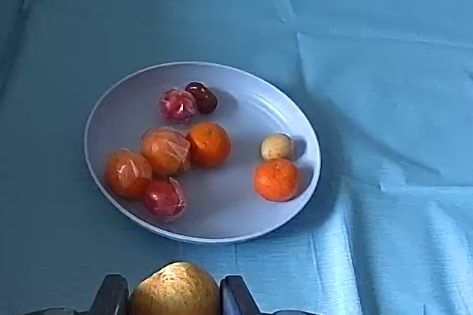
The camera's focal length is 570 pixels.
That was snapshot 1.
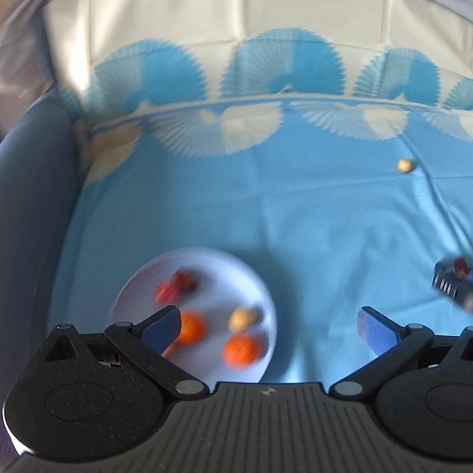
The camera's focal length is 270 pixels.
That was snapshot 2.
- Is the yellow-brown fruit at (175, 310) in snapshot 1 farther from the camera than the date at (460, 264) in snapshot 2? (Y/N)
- N
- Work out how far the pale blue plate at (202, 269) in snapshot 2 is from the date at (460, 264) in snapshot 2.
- Approximately 341 millimetres
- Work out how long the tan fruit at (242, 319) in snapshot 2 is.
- Approximately 34 millimetres
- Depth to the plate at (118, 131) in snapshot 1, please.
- Approximately 471 millimetres
